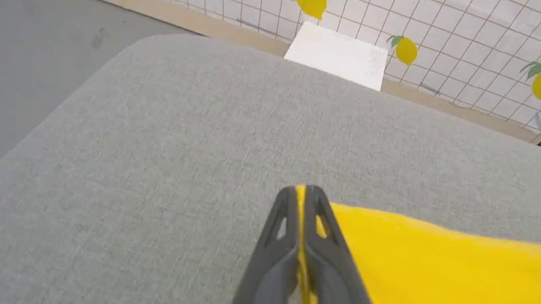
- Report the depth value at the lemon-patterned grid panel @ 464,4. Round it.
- 0.67 m
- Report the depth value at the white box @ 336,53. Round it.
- 0.76 m
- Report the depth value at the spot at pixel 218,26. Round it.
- 0.91 m
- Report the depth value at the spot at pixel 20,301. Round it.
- 0.18 m
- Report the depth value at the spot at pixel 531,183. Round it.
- 0.28 m
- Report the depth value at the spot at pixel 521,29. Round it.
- 0.67 m
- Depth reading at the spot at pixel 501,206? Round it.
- 0.25 m
